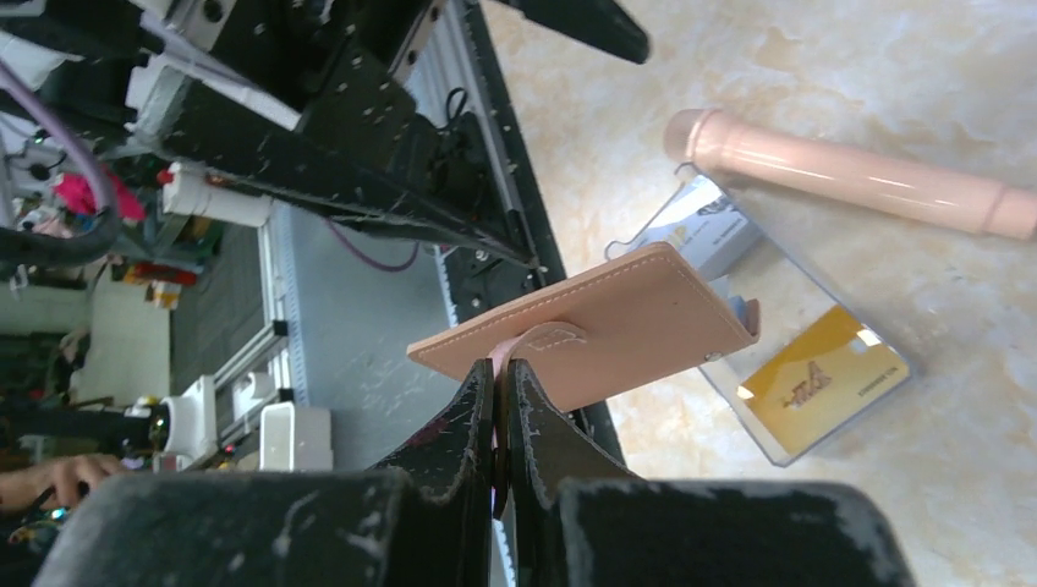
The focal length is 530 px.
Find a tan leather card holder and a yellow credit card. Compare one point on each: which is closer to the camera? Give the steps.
Tan leather card holder: at (631, 323), depth ≈ 17.3 cm
Yellow credit card: at (837, 367), depth ≈ 31.6 cm
Compare the depths: 17.3 < 31.6
Answer: tan leather card holder
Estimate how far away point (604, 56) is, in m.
0.52
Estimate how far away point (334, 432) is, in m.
0.75
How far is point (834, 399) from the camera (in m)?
0.32
